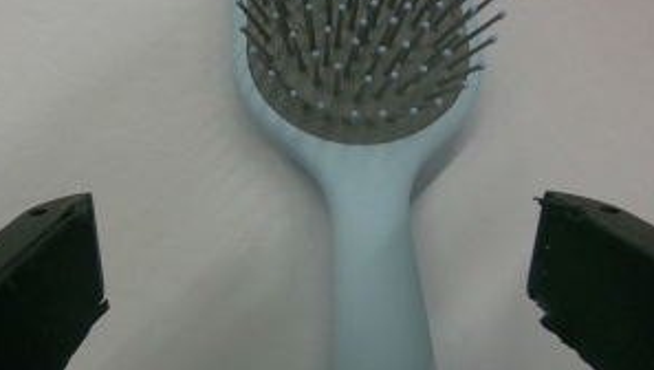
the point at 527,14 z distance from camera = 0.166 metres.
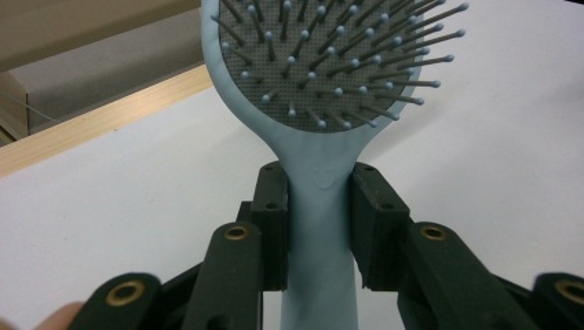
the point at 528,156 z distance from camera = 0.256 metres.
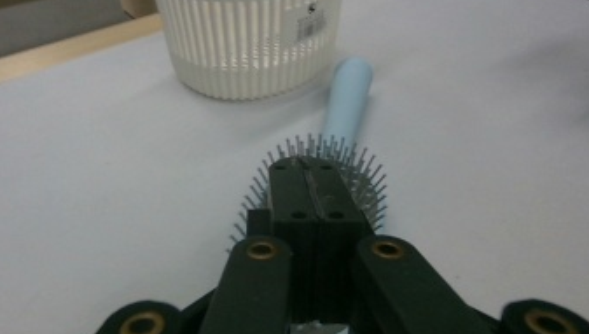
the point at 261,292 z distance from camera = 0.062 metres.
